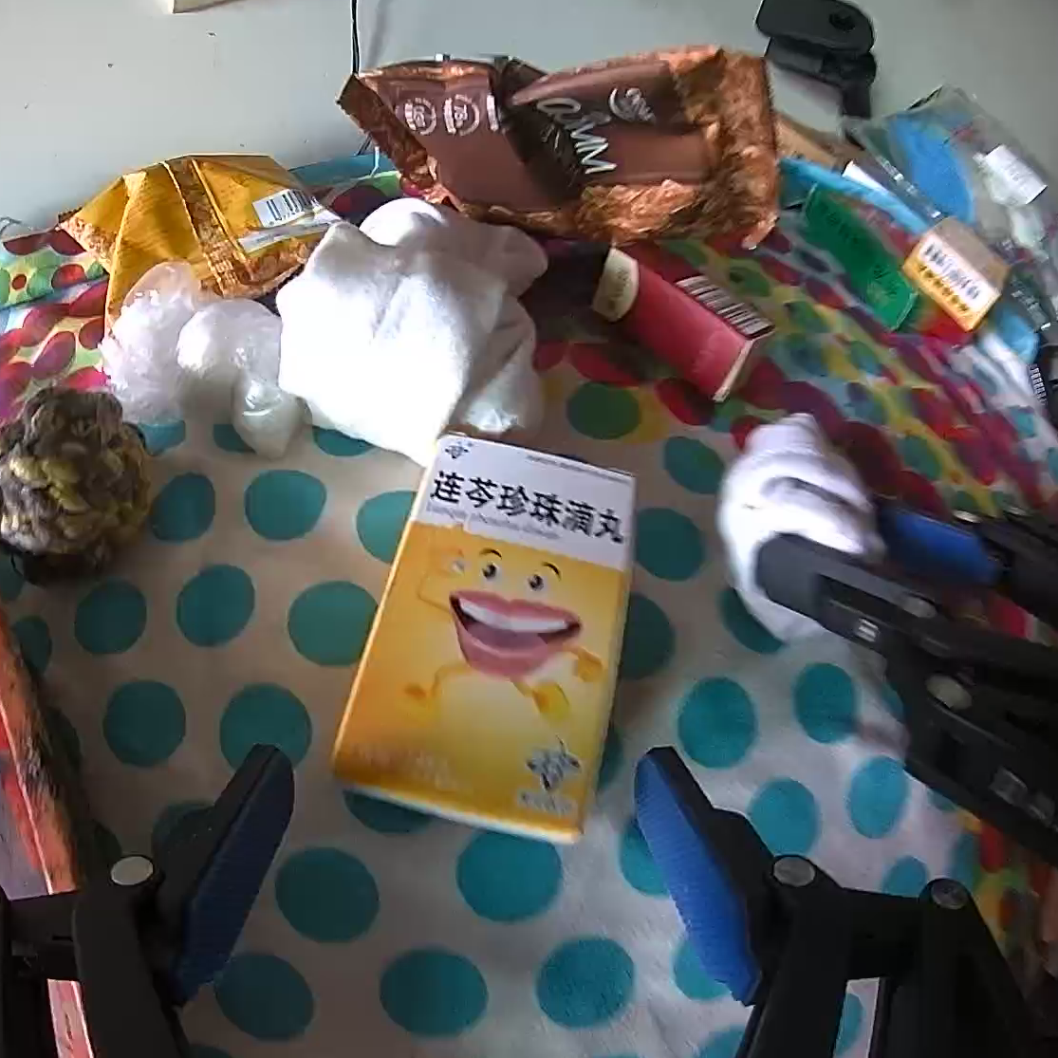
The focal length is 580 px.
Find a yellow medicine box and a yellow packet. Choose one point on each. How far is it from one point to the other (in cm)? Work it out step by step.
Yellow medicine box: pixel (501, 641), depth ≈ 11.9 cm
Yellow packet: pixel (197, 214), depth ≈ 18.7 cm
Difference across the image ≈ 20.4 cm
Depth difference = 18.7 − 11.9 = 6.8 cm
Distance = √(difference across the image² + depth difference²) = √(20.4² + 6.8²) = 21.5 cm
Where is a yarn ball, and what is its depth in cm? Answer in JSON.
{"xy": [64, 490], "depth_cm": 11.9}
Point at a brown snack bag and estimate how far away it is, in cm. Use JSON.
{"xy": [586, 148], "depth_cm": 14.8}
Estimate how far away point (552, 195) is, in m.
0.157
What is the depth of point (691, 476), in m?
0.174
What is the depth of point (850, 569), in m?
0.114
